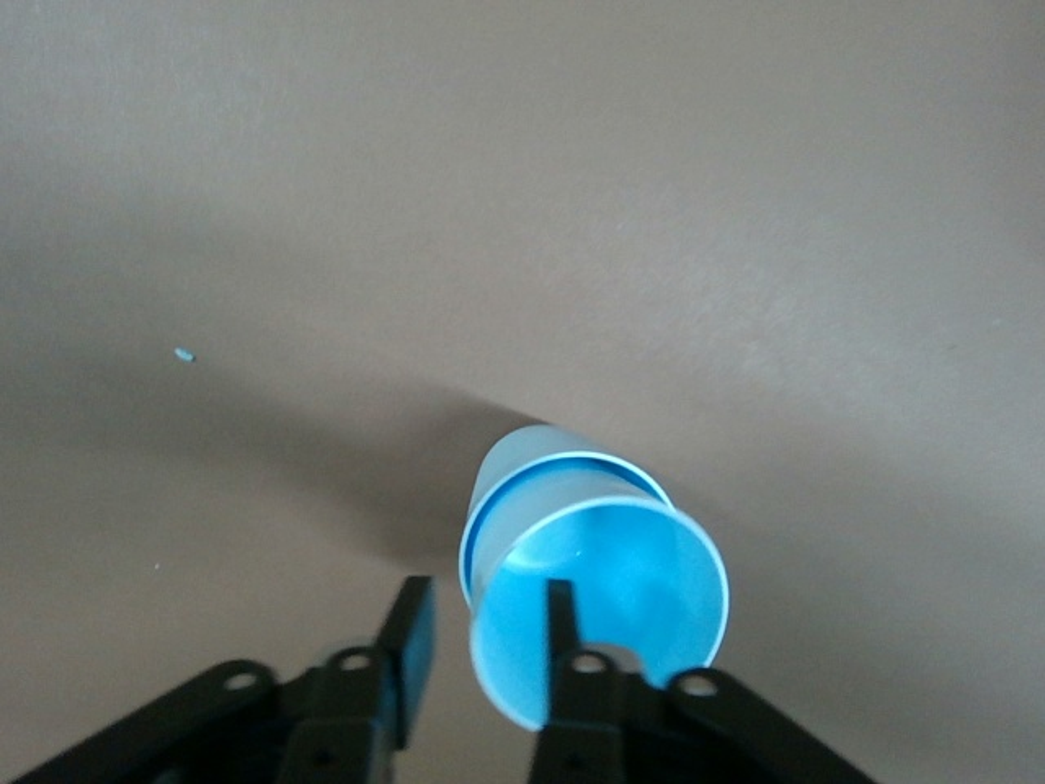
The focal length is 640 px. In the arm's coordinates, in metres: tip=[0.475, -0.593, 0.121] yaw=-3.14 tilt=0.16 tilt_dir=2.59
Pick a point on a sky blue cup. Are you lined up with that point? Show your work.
Sky blue cup: pixel (613, 596)
Going straight down, the gripper lands at: (485, 617)
Offset right in the image ≈ 0.049 m
Offset up in the image ≈ -0.022 m (measured in the arm's xy plane; from this camera angle, the point appears above the landing spot)
Image right, in the arm's axes = (cos(yaw), sin(yaw)) = (cos(-3.14), sin(-3.14)) = (-1.000, -0.002)
Image up, in the arm's axes = (-sin(yaw), cos(yaw)) = (0.002, -1.000)
Move = offset right * image right + offset up * image up = 0.049 * (-1.000, -0.002) + (-0.022) * (0.002, -1.000) = (-0.049, 0.022) m
Goal = tip + move = (0.475, -0.593) + (-0.049, 0.022) = (0.426, -0.571) m
Length of the move = sqrt((-0.049)^2 + 0.022^2) = 0.054 m
Lined up (within 0.02 m)? 0.054 >= 0.02, so no
